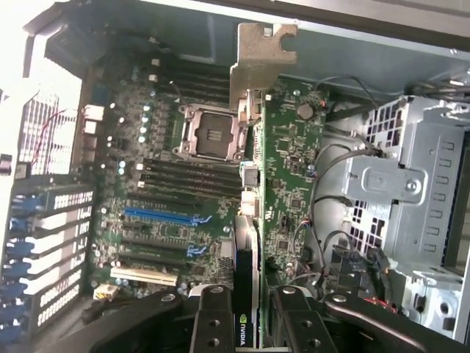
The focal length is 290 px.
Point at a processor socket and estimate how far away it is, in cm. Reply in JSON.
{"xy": [214, 136], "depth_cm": 38.3}
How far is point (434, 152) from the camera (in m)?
0.311
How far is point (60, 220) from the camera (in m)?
0.304
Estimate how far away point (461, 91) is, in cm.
29.1
